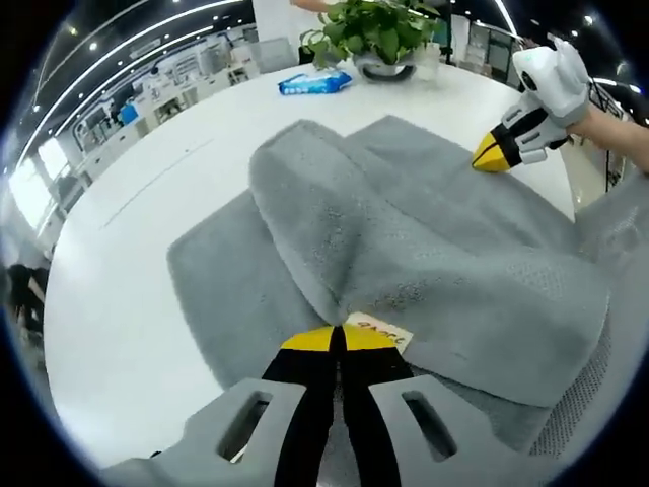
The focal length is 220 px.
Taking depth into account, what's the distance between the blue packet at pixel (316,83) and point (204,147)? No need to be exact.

They're about 29cm apart.

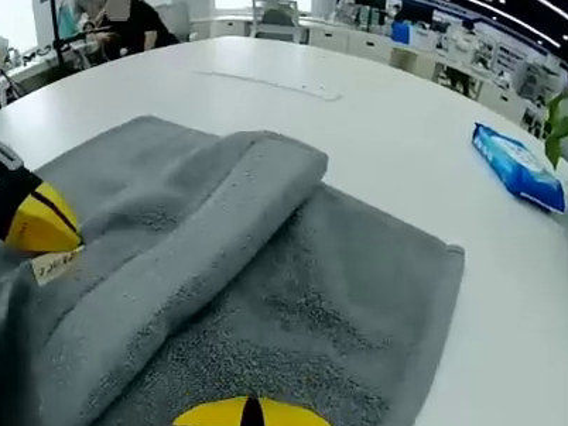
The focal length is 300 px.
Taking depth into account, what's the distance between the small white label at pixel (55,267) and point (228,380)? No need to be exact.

They're about 12cm apart.

